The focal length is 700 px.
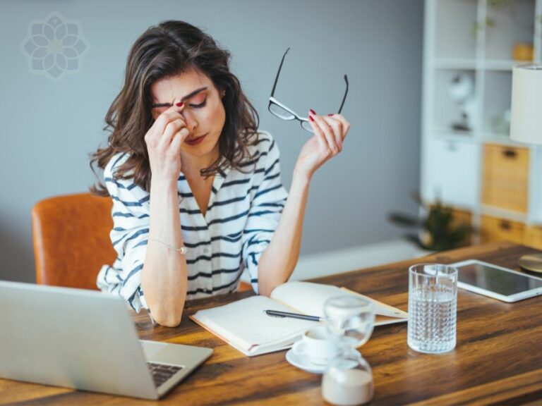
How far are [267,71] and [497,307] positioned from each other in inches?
85.0

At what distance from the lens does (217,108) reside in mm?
1732

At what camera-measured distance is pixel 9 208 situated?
3.04 meters

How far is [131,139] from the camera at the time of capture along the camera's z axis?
1694 mm

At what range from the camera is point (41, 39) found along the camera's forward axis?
2.85 meters

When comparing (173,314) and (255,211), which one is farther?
(255,211)

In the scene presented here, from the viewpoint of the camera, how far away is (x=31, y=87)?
2.97 meters

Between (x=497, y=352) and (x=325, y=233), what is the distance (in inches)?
102

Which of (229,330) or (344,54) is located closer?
(229,330)

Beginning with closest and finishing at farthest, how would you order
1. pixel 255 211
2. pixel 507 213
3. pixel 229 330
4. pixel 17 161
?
pixel 229 330, pixel 255 211, pixel 17 161, pixel 507 213

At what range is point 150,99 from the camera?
168cm

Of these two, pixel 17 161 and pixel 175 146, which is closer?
pixel 175 146

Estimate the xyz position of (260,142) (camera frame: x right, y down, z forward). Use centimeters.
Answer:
(-3, -17, 195)

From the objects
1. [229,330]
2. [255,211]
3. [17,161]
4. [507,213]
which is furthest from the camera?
[507,213]

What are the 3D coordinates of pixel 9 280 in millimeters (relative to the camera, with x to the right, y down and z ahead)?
(-1140, 337, 3074)

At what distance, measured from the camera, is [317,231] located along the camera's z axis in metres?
3.84

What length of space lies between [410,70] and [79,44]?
6.23 ft

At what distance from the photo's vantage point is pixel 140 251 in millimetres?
1613

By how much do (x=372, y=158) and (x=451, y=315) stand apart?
8.91 feet

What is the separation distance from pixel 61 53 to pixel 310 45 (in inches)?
54.0

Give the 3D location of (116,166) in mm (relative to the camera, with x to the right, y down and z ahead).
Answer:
(-377, -89, 1717)

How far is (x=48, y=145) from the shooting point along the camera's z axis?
3.06m

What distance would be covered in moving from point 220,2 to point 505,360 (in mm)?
2476
